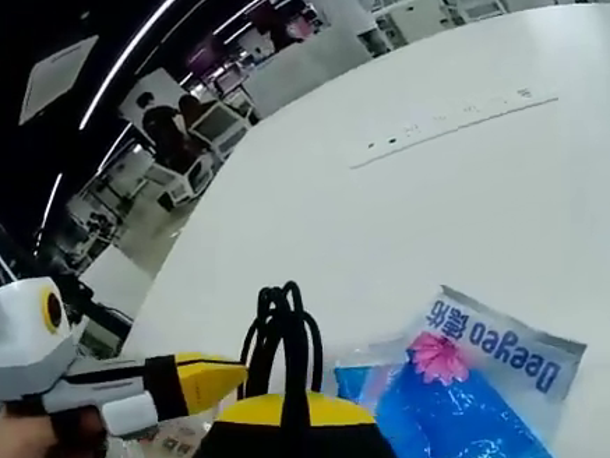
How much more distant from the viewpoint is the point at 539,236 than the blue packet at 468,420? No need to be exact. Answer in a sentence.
The camera's distance to the point at 539,236 is greater than its distance to the blue packet at 468,420 by 6 cm.
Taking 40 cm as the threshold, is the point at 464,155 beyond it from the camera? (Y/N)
N
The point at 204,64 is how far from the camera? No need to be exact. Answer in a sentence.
Looking through the camera, the point at 204,64 is about 296 cm away.
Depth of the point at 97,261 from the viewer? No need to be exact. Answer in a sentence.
From where the picture was taken, the point at 97,261 is about 159 cm away.
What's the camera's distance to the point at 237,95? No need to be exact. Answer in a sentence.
Measured from the camera, the point at 237,95 is 327 cm away.
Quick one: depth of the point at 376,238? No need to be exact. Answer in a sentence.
In camera coordinates, the point at 376,238 has a depth of 26 cm.
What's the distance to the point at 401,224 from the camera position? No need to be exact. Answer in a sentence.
Measured from the camera, the point at 401,224 is 25 cm away.
